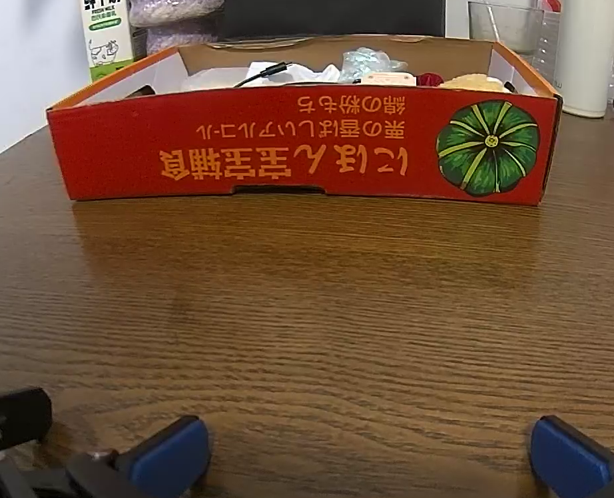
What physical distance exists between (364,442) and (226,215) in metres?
0.174

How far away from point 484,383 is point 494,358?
0.046 feet

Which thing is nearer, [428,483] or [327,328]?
[428,483]

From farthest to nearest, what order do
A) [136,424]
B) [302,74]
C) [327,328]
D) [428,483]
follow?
1. [302,74]
2. [327,328]
3. [136,424]
4. [428,483]

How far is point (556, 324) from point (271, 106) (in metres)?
0.185

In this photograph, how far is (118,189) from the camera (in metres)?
0.320

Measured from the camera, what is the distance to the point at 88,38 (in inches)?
23.79

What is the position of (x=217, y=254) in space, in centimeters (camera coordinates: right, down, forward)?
(-4.6, 0.3, 25.3)

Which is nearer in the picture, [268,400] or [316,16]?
[268,400]

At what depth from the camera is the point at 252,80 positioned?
1.385ft

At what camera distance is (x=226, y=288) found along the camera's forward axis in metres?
0.226

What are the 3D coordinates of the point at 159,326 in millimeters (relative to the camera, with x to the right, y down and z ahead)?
(-64, 32, 207)

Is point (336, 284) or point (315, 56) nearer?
point (336, 284)

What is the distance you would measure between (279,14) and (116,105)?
1.027 ft

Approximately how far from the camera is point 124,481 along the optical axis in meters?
0.075

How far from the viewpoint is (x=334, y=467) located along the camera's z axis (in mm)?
141

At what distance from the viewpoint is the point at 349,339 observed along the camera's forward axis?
19.1 cm

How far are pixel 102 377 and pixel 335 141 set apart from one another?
174mm

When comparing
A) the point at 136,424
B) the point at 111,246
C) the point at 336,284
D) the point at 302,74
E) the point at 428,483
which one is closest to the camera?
the point at 428,483

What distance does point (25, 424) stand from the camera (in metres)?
0.143

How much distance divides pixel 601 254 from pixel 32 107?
948 mm

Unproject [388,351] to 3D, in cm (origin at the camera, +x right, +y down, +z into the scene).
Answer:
(3.1, 3.9, 18.3)

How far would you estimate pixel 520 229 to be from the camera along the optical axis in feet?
0.833
